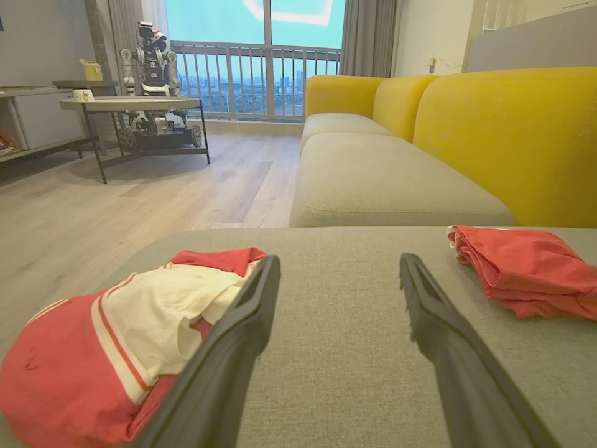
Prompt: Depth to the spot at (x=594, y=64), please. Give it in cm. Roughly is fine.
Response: 81

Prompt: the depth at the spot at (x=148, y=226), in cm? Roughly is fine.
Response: 144

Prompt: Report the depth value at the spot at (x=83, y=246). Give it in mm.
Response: 1288

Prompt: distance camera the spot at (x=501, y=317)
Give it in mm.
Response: 292

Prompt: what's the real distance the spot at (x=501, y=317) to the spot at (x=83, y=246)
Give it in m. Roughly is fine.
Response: 1.45

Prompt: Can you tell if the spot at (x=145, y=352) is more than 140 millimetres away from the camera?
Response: yes

